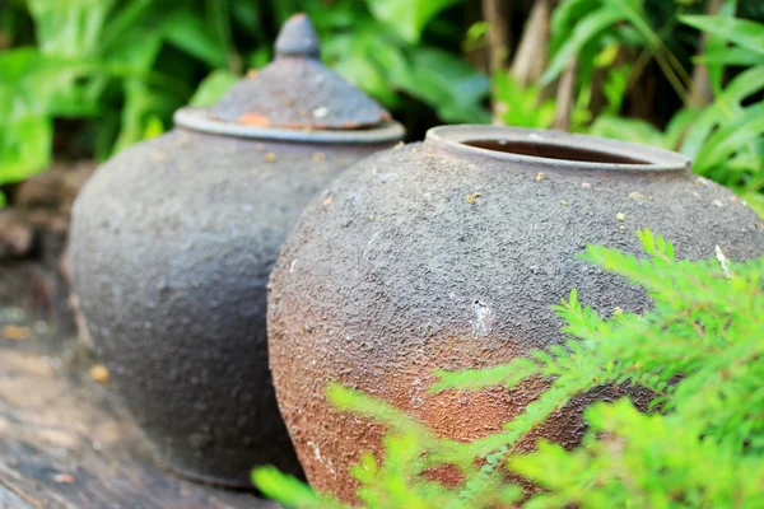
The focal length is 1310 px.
The point at <192, 367> appears at a camera distance of 99.2 cm.
Looking at the dark gray clay jar at <213, 256> and the point at <512, 177>, the one further back is the dark gray clay jar at <213, 256>.
The distance from the camera to the jar mouth opening at <555, 148> is 91.9 cm.
Judging by eye, the point at <245, 206> is 97.7 cm from the camera.
From where the picture was taken, the jar lid at <293, 98> is about 104.2 cm away.
Seen from the camera, the point at <161, 159> lies at a depth of 102.3 cm.
In the real scene, the jar mouth opening at <555, 148> and the jar lid at <293, 98> are separated by 23.4 cm, point to point.
